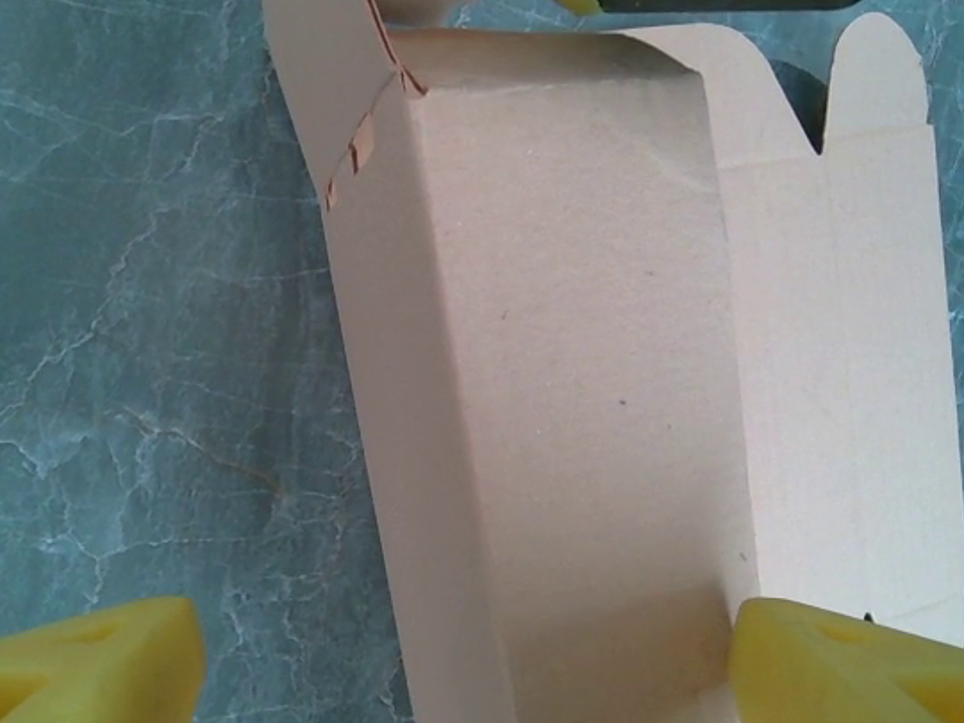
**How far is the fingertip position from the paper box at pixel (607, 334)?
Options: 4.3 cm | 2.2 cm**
4.3 cm

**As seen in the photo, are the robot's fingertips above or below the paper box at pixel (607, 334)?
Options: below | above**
below

